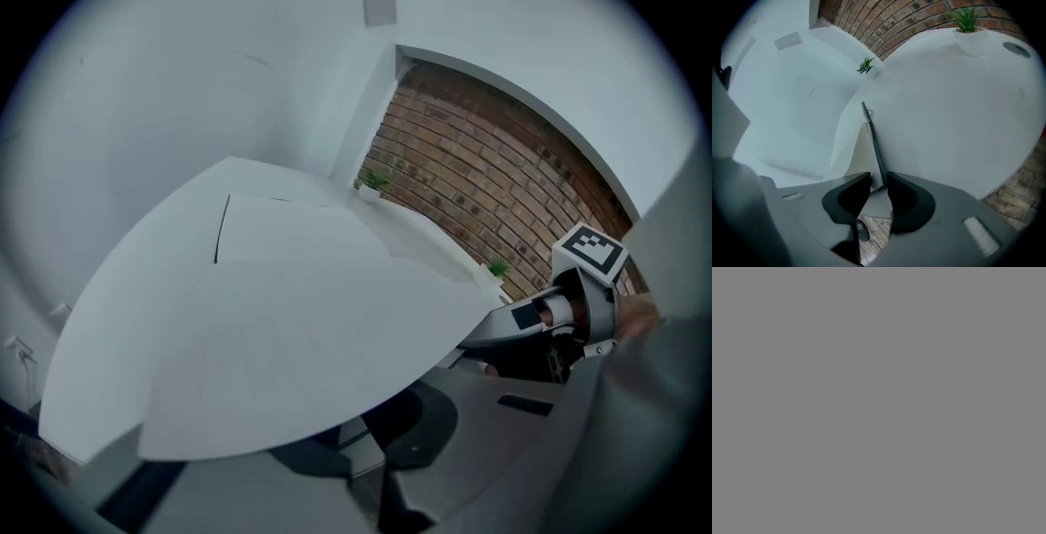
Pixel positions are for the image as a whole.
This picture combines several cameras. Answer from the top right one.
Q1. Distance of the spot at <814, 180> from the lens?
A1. 64.9 centimetres

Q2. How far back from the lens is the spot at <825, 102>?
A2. 57.9 centimetres

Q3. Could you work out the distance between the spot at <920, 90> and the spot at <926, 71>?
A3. 5.7 centimetres

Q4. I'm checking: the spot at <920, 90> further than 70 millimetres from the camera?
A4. Yes

